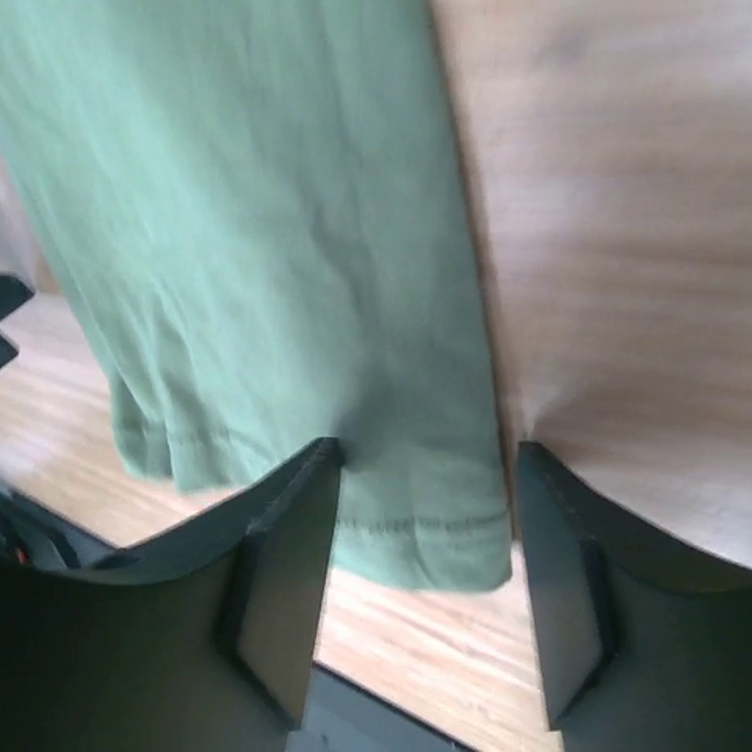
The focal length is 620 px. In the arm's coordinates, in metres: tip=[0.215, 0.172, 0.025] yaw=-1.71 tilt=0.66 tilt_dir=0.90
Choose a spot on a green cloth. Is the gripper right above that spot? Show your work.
Green cloth: at (234, 168)
Going straight down, the gripper lands at: (445, 430)
Error right in the image: about -0.061 m
Error up in the image: about 0.057 m
Image right, in the arm's axes = (cos(yaw), sin(yaw)) = (cos(-1.71), sin(-1.71)) = (-0.139, -0.990)
Image up, in the arm's axes = (-sin(yaw), cos(yaw)) = (0.990, -0.139)
Move = error right * image right + error up * image up = -0.061 * (-0.139, -0.990) + 0.057 * (0.990, -0.139) = (0.065, 0.052) m
Target = tip + move = (0.215, 0.172) + (0.065, 0.052) = (0.280, 0.224) m
Length of the move = sqrt(0.065^2 + 0.052^2) = 0.083 m
Lined up (within 0.02 m)? 0.083 >= 0.02, so no
